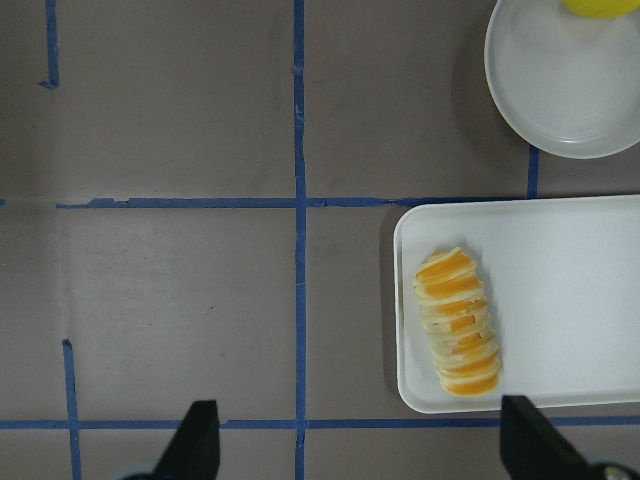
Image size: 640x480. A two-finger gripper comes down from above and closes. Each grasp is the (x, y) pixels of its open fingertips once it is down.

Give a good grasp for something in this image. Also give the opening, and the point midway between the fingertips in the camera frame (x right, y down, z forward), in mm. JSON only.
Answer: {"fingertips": [[412, 332], [495, 307]], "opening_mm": 86, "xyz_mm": [133, 79, 465]}

